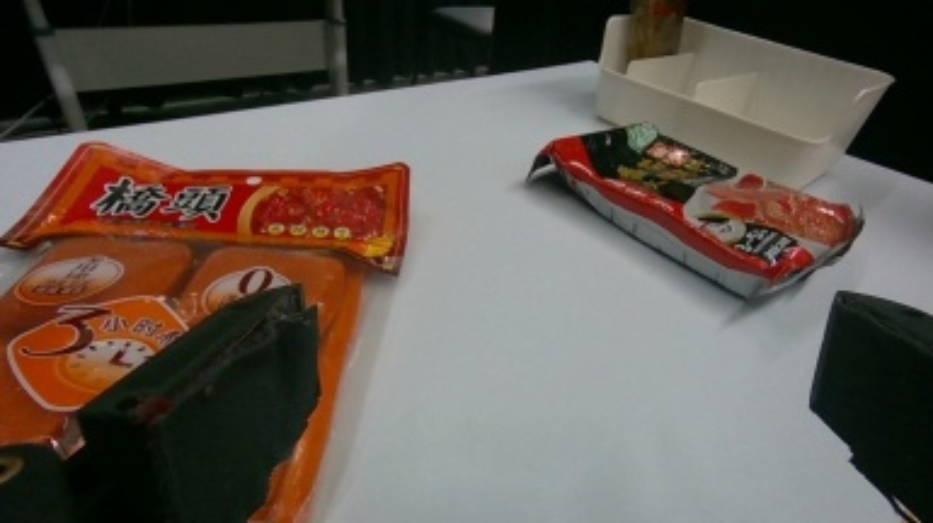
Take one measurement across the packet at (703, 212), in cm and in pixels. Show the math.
Real size ≈ 19.0 cm
Opposite edges: (544, 148), (827, 263)
Size in pixels = √((827 - 544)² + (263 - 148)²) = 305 px
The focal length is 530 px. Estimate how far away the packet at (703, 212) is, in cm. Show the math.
Depth = focal length × real size / size in pixels = 530 × 19.0 / 305 = 33.0 cm
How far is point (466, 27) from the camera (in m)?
1.72
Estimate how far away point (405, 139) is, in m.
0.43
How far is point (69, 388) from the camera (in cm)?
16.6
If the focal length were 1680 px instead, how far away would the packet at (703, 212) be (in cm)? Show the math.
Depth = focal length × real size / size in pixels = 1680 × 19.0 / 305 = 104.7 cm
